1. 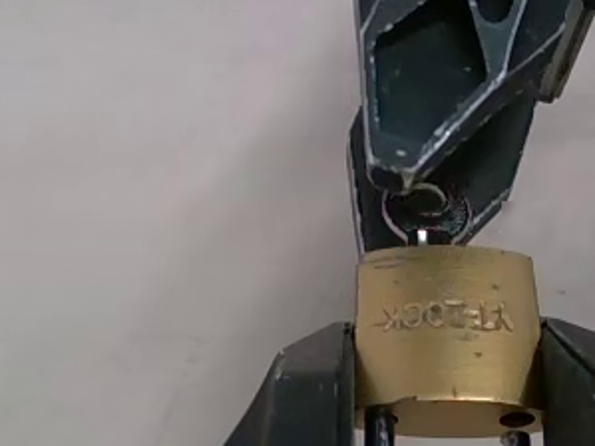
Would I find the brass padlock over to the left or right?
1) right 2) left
1

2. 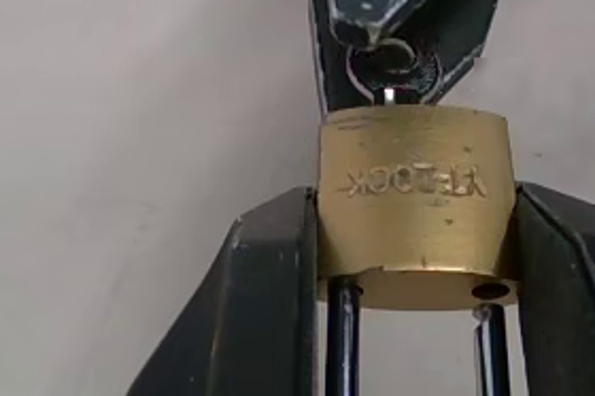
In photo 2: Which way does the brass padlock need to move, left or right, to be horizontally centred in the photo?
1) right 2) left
2

